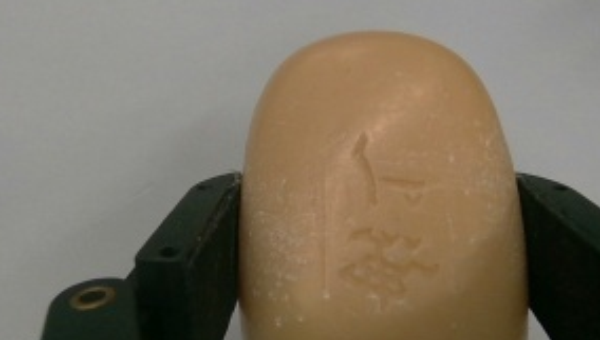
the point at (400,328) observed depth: 7.0cm
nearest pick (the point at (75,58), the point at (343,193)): The point at (343,193)
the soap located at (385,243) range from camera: 7.3cm
